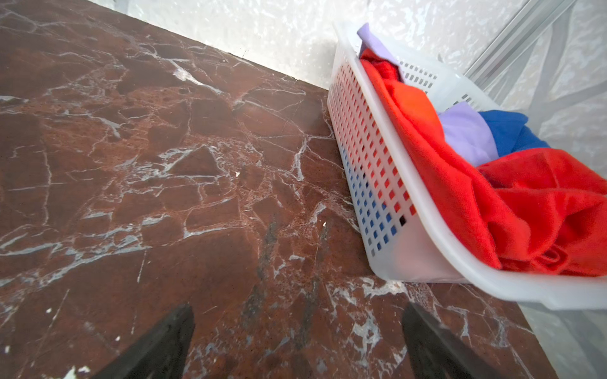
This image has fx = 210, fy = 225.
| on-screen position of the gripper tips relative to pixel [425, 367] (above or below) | above |
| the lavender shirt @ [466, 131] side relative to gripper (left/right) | right |
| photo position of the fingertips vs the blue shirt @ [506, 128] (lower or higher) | lower |
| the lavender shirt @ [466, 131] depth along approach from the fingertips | 9 inches |
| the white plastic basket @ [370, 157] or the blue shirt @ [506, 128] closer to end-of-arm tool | the white plastic basket |
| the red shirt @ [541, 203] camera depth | 5 inches |
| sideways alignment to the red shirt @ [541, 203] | 5 inches right |
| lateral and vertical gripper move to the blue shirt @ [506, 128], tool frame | 11 inches right and 1 inch up |
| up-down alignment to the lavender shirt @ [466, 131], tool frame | 1 inch up |
